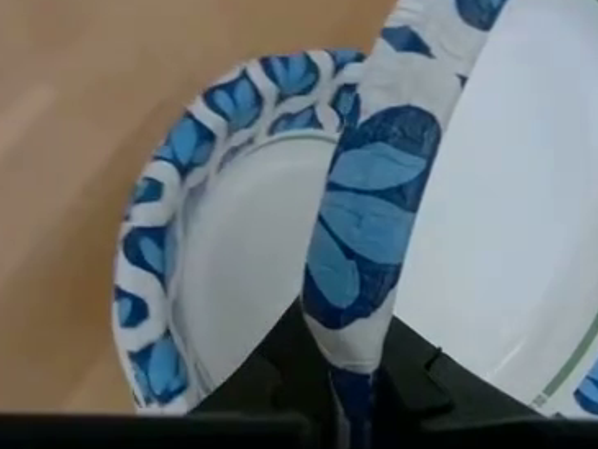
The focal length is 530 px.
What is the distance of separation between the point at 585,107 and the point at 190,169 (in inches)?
5.09

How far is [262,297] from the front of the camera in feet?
0.711

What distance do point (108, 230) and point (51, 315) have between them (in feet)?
0.136

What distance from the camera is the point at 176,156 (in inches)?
7.18

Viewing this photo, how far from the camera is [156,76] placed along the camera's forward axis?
0.800ft

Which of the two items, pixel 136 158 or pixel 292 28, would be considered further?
pixel 292 28

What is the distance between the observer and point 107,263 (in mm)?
222

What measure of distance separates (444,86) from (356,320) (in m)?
0.034

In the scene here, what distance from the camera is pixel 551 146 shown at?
164 mm

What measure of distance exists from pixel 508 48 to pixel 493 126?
0.021 metres

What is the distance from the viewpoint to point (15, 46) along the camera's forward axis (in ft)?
0.680

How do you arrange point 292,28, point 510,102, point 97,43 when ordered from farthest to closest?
1. point 292,28
2. point 97,43
3. point 510,102

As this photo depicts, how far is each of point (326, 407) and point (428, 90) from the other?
0.043 m

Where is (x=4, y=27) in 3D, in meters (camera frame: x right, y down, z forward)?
(-0.120, -0.080, 0.205)

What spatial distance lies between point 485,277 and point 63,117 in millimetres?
175

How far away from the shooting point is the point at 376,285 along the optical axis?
7.3 cm

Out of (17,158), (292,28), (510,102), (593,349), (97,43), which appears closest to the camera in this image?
(510,102)

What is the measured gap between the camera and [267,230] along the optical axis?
219mm

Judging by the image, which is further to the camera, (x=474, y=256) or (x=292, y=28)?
(x=292, y=28)

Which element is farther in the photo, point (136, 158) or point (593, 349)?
point (136, 158)

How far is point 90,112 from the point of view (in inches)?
8.80

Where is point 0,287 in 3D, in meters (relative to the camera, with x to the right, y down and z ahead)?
(-0.114, 0.024, 0.196)

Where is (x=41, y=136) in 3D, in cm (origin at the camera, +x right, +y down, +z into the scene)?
(-10.6, -3.6, 21.0)
